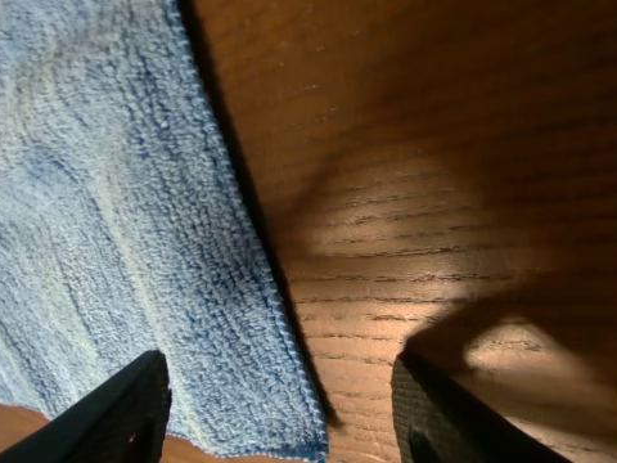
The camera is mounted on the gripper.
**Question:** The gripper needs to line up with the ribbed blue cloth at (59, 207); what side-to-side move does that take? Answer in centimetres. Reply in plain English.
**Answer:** Taken left-right from the claw, the ribbed blue cloth at (59, 207) is located 7.0 cm to the left.

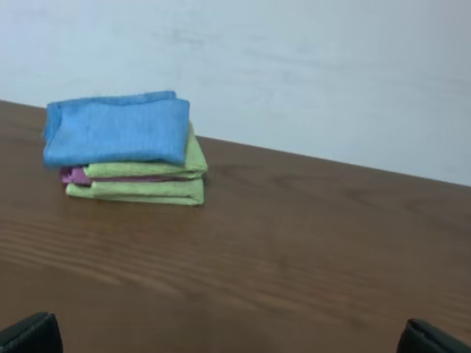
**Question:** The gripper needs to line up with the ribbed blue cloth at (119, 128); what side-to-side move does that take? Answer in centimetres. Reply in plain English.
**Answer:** Taken left-right from the claw, the ribbed blue cloth at (119, 128) is located 12.9 cm to the left.

